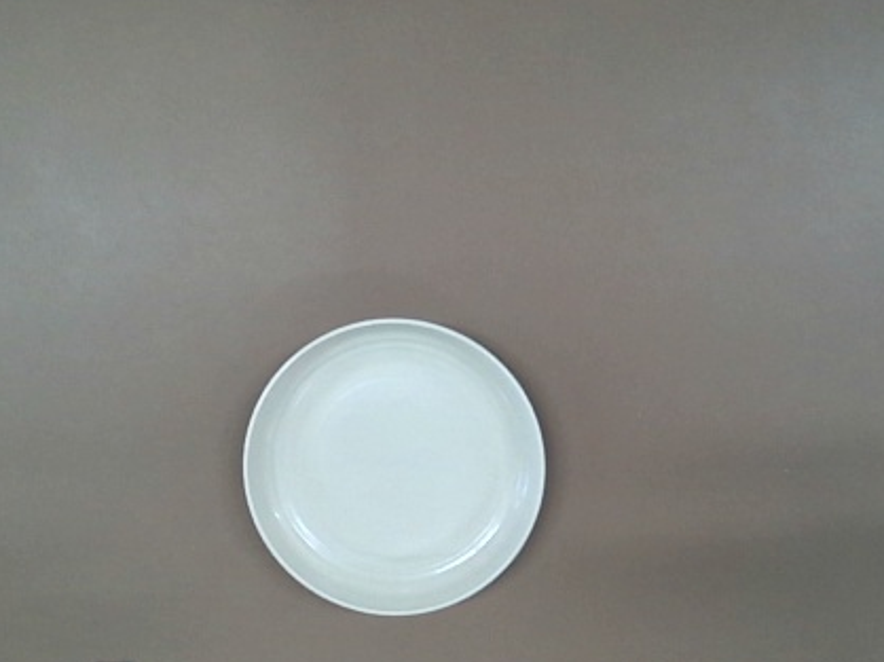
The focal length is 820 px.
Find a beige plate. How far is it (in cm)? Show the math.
Location: (394, 466)
Edge pixels: (242, 468), (546, 468)
Apparent size = 546 - 242 = 304 px
Physical size ≈ 20.2 cm
Depth = focal length · physical size / apparent size = 820 · 20.2 / 304 = 54.5 cm
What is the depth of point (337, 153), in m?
0.54
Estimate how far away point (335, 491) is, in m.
0.56
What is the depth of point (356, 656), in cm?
57.9
